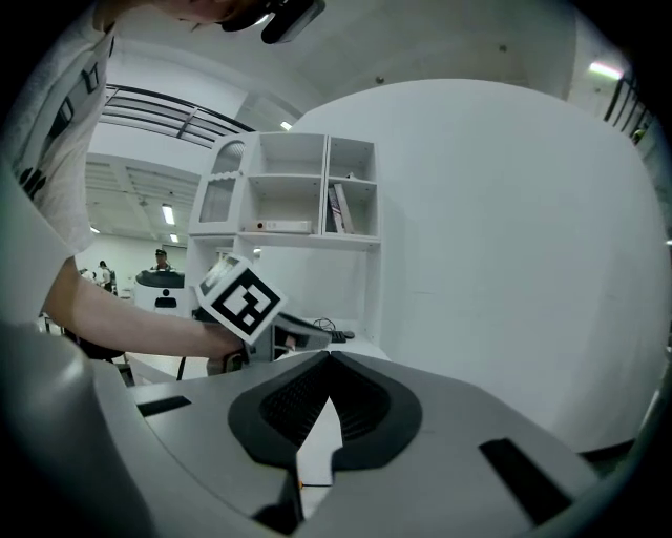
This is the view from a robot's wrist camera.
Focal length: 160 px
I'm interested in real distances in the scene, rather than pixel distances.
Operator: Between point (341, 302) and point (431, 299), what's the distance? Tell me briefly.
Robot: Best guess: 58.7 cm.
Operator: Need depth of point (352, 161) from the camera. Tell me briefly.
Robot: 90.6 cm, roughly.
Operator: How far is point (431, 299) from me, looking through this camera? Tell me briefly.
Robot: Maybe 77.3 cm.
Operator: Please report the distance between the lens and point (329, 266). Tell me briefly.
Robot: Roughly 120.8 cm.
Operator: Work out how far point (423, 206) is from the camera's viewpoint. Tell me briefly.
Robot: About 82.1 cm.
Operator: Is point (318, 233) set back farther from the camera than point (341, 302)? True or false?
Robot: false
